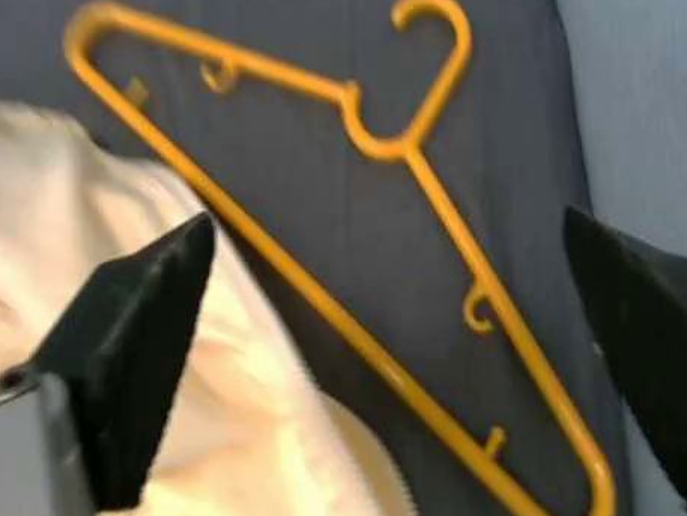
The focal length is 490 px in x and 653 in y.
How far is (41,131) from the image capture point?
0.293 m

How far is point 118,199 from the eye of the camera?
277 millimetres

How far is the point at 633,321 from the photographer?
101 mm

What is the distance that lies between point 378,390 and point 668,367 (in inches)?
7.85

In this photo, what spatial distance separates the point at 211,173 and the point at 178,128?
35mm

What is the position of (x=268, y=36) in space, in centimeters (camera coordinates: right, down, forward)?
(-5.4, -12.0, 35.0)

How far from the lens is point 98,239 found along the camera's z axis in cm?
26.9

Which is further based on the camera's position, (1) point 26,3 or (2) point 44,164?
(1) point 26,3

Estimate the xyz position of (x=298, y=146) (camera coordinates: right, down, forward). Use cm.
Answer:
(-3.0, -5.6, 32.9)

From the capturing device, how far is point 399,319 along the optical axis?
294 mm

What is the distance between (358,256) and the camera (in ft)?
1.008

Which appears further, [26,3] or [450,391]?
[26,3]

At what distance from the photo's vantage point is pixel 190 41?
0.344 metres

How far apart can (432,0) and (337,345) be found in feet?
0.642

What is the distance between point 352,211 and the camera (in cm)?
31.7

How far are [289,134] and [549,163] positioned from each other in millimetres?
173

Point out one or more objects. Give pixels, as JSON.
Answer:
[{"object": "yellow hanger", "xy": [375, 148]}]
